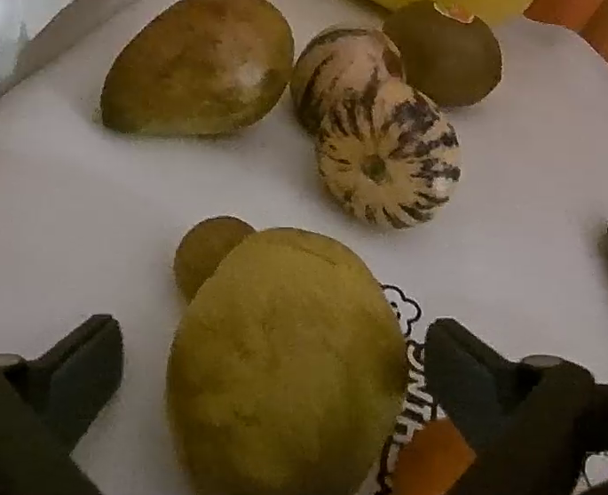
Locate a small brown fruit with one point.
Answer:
(209, 256)

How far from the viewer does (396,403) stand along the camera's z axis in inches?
5.23

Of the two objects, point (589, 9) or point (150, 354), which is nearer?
point (150, 354)

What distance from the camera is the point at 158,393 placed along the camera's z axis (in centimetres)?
16.1

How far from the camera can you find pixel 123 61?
207 mm

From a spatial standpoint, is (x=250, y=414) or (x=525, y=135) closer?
(x=250, y=414)

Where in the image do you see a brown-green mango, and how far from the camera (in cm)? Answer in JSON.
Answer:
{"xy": [199, 64], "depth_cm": 20.5}

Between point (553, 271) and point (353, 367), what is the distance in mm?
171

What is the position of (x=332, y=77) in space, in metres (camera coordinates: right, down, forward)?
(0.011, -0.064, 0.246)

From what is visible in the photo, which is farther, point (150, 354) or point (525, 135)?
point (525, 135)

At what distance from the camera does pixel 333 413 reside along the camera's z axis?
0.121 m

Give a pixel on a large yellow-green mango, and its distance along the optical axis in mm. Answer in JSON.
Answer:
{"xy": [286, 363], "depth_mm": 123}

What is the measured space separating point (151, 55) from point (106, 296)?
0.081 m

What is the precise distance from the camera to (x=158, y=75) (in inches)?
8.04

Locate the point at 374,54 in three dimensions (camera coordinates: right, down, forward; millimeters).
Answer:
(28, -75, 251)

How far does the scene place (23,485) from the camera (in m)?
0.067

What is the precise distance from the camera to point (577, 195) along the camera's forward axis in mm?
321

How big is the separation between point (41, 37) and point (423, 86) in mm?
183

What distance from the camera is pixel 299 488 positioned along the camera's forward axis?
0.118m

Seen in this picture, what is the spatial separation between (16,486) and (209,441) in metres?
0.057

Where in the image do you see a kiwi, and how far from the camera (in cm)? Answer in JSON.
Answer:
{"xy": [446, 51], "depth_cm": 30.1}
